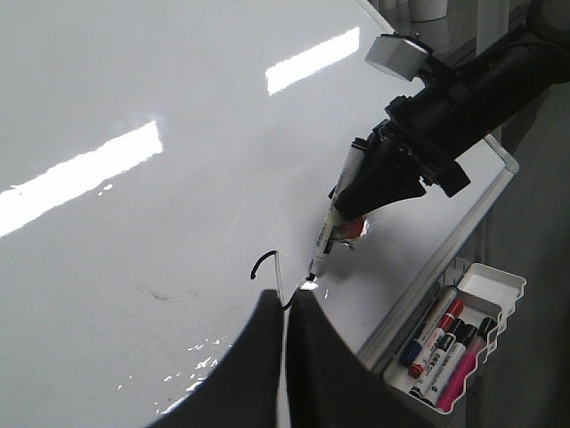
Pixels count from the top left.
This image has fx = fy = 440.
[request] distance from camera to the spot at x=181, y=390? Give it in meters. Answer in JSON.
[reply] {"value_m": 0.31}
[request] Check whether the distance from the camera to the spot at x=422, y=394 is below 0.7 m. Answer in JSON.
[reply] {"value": true}
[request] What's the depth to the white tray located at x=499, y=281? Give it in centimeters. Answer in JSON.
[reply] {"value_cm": 71}
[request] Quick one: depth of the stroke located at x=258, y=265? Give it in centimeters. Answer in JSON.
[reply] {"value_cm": 38}
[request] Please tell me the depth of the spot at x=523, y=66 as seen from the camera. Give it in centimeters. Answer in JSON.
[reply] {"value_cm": 32}
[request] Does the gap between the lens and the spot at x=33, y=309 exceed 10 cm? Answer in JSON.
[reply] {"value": true}
